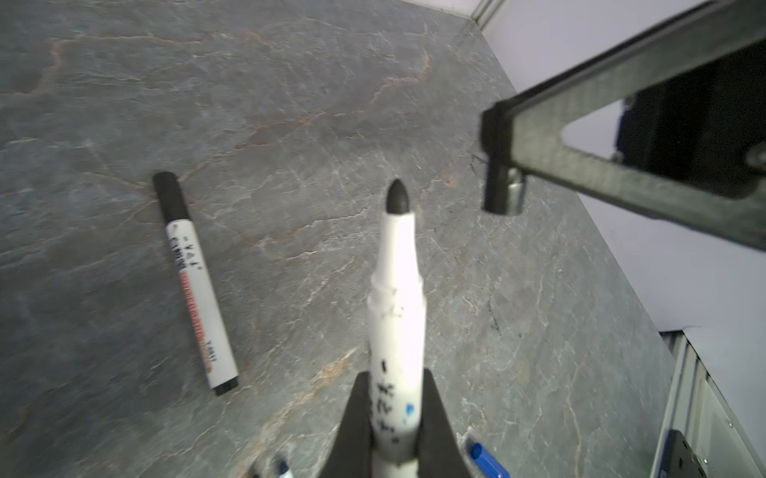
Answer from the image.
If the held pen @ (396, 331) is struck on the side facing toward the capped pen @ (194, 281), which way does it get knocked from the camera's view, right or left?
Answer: Right
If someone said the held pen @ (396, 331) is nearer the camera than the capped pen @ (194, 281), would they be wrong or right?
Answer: Right
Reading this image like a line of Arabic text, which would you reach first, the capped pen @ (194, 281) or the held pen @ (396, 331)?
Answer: The held pen
